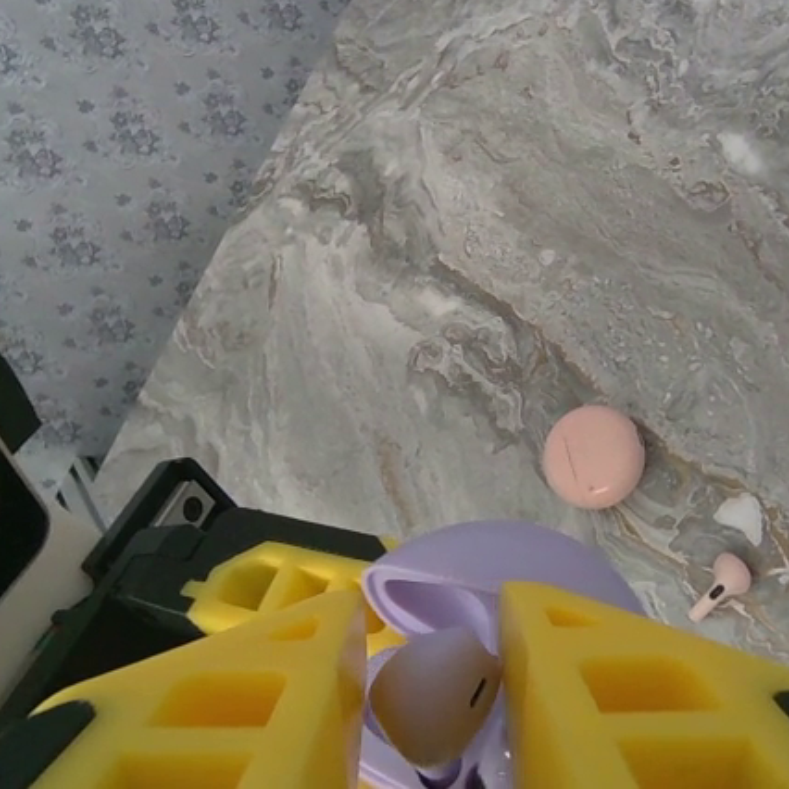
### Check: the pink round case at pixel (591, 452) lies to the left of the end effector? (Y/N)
N

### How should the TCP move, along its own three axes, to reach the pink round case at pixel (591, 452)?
right by 79 mm, then down by 118 mm, then forward by 215 mm

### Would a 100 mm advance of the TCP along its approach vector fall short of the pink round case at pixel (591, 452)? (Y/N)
Y

